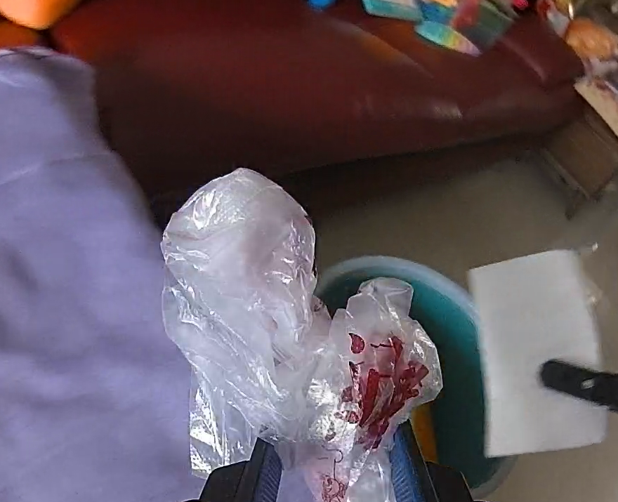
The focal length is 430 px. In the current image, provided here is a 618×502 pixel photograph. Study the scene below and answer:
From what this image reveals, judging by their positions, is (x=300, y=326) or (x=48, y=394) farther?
(x=48, y=394)

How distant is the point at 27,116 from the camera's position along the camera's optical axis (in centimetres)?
27.9

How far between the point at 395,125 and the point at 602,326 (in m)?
1.15

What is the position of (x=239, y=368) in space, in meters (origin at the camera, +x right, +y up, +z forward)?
(-0.018, -0.029, 0.107)

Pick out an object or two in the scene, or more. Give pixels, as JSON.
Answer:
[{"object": "crumpled clear plastic bag", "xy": [247, 300]}]

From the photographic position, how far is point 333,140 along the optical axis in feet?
2.10

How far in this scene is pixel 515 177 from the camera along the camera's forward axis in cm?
167.5

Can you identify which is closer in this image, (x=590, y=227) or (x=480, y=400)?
(x=480, y=400)

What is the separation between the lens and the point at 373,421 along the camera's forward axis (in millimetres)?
100

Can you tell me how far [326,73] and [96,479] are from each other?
0.63 metres

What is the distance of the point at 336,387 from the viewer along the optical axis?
99mm

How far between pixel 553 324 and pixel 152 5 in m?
0.76

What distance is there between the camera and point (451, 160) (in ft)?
3.42

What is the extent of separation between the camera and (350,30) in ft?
2.68

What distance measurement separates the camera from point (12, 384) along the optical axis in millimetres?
165

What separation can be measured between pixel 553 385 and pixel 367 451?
183 millimetres

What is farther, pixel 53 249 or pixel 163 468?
pixel 53 249

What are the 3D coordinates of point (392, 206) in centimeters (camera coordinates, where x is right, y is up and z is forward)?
(23.1, 13.0, 119.9)
